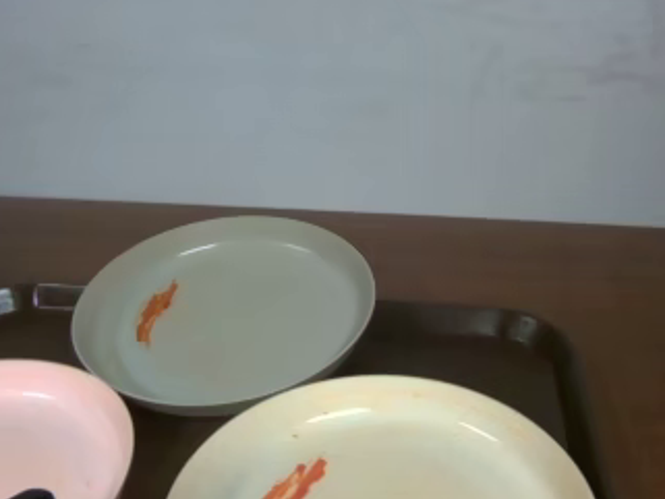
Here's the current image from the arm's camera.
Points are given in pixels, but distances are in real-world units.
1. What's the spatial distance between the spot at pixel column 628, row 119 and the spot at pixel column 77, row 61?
~48.7 centimeters
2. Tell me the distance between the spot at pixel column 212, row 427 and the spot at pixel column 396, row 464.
~10.7 centimeters
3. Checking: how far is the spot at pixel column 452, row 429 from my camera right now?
~34.1 centimeters
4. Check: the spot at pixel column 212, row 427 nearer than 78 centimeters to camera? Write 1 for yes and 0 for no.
1
